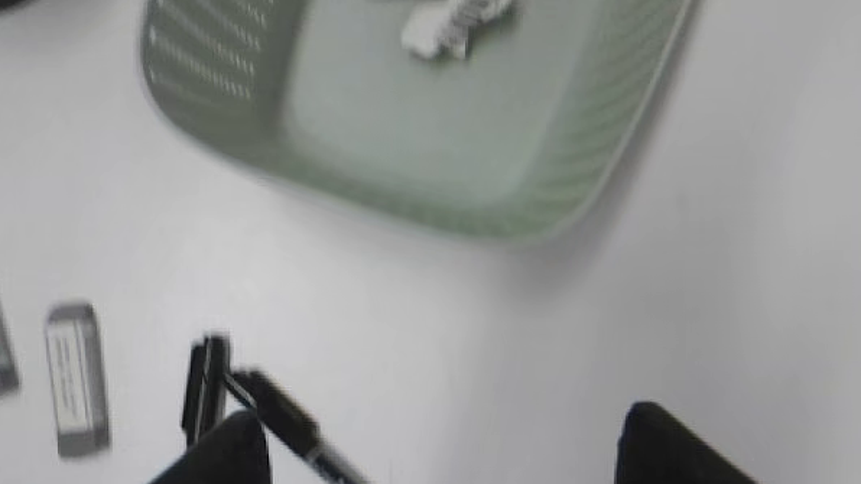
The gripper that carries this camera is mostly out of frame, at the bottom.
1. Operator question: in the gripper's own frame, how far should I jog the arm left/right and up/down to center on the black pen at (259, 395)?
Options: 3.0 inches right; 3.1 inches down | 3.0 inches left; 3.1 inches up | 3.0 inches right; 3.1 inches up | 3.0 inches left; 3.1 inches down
3.0 inches left; 3.1 inches down
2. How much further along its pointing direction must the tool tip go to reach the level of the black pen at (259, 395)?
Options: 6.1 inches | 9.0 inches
6.1 inches
